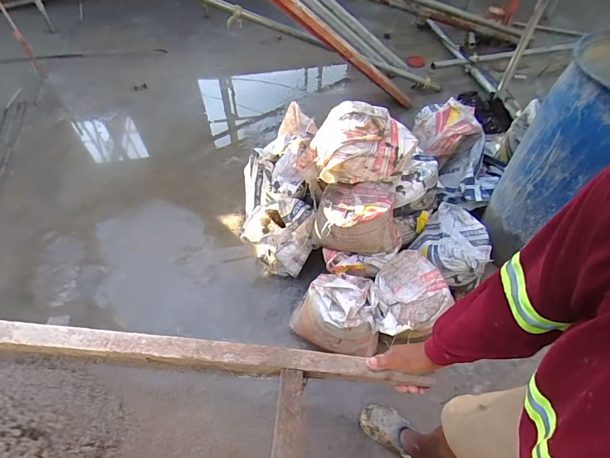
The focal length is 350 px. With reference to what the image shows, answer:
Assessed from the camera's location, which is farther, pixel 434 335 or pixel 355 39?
pixel 355 39

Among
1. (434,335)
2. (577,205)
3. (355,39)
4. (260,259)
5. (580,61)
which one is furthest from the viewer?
(355,39)

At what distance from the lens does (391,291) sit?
1.409 metres

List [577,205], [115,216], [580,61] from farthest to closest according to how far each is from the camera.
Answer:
[115,216]
[580,61]
[577,205]

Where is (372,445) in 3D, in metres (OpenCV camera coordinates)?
(0.241, 0.773, 1.268)

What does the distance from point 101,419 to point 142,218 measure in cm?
139.1

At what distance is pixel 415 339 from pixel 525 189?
719mm

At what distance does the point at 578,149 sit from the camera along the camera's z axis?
1.154 m

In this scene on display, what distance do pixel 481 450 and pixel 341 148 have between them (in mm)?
1043

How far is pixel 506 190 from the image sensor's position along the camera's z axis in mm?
1472

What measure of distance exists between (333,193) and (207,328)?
2.544ft

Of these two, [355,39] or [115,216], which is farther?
[355,39]

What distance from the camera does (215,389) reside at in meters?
0.675

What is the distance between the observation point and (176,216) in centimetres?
187.6

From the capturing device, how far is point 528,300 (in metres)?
0.428

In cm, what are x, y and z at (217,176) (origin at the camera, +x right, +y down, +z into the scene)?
(-53.0, -32.0, 214.9)

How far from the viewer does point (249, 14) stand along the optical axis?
6.948 feet

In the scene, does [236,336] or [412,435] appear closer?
[412,435]

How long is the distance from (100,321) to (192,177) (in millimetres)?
936

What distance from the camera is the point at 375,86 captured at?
2455 mm

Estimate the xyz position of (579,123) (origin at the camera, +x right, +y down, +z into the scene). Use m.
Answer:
(0.872, -0.335, 1.122)

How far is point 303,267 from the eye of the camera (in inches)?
64.17

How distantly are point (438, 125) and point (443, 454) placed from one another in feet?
5.029
